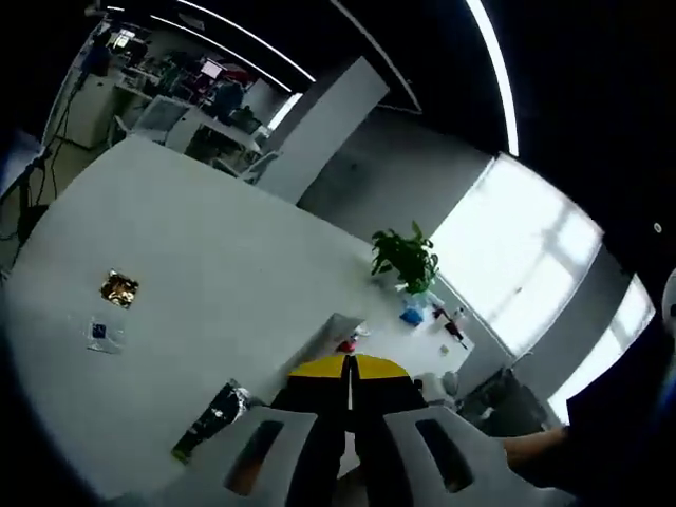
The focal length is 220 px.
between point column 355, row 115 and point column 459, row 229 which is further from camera Point column 355, row 115
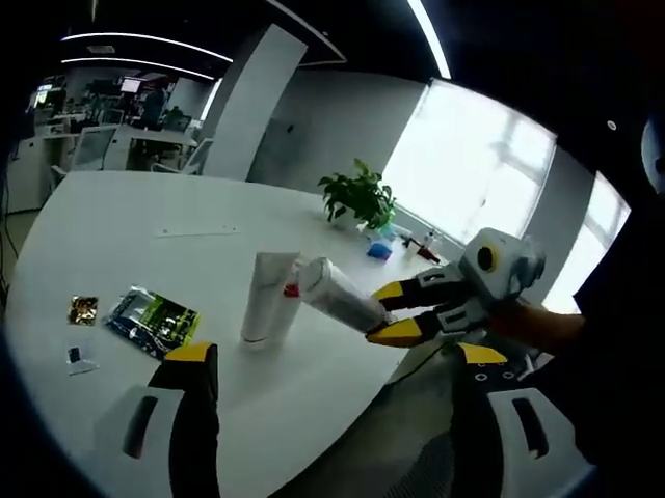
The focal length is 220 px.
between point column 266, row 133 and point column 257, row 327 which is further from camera Point column 266, row 133
